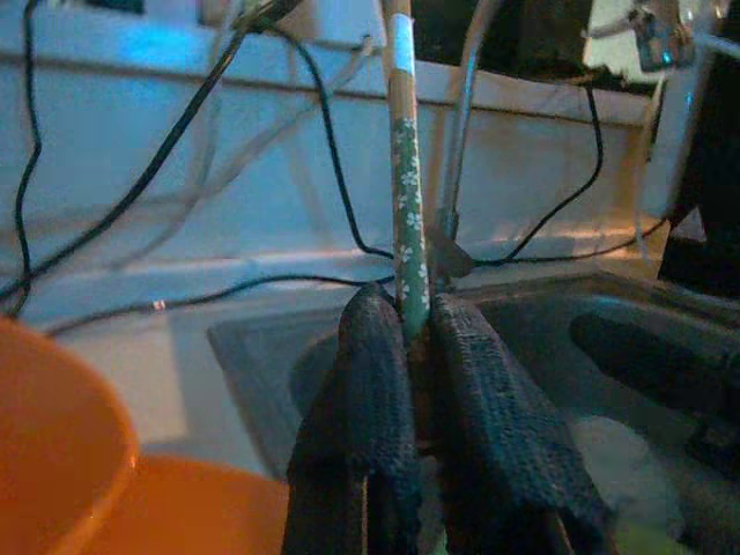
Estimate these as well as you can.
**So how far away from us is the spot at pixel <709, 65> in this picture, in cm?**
Somewhere near 51.6 centimeters.

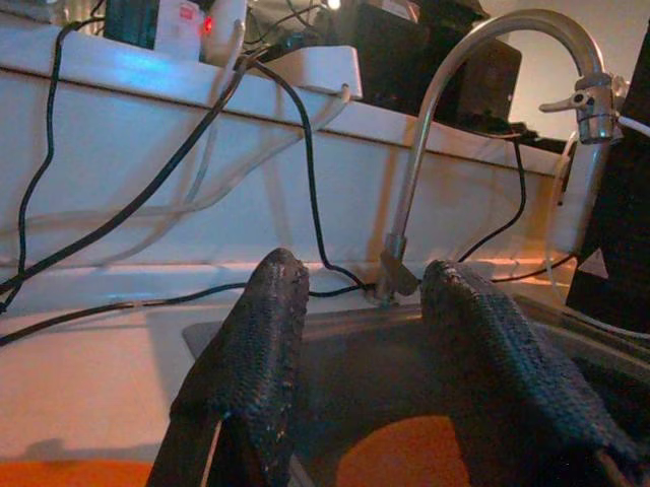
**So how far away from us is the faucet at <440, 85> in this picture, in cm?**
Somewhere near 44.3 centimeters.

